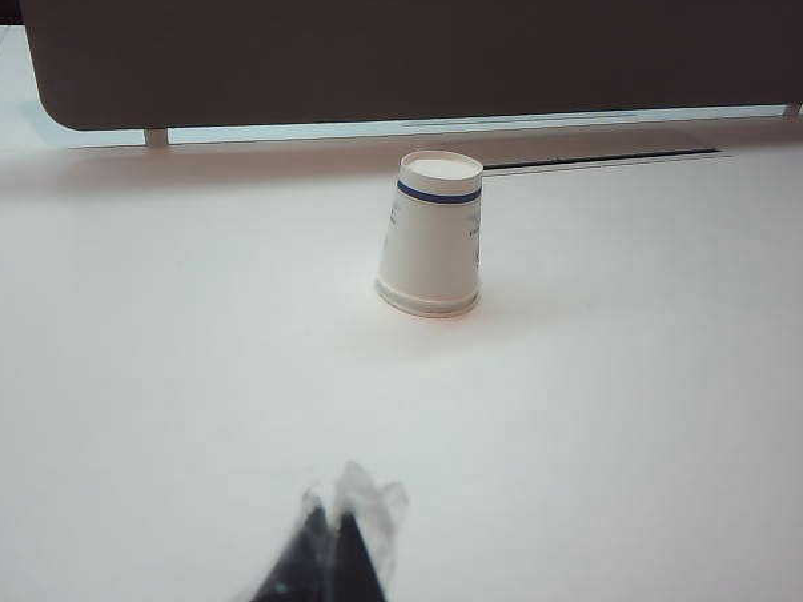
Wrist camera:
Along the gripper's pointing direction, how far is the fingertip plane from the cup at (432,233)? 290 mm
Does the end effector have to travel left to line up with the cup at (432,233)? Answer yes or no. no
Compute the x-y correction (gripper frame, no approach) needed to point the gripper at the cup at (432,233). right: 35 mm and down: 80 mm
